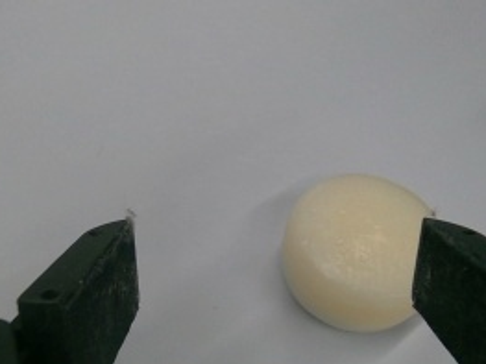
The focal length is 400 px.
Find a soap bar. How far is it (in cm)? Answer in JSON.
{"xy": [353, 252], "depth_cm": 15.6}
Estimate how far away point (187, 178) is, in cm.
21.7
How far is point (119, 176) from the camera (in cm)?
21.5
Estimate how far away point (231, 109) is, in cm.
24.7
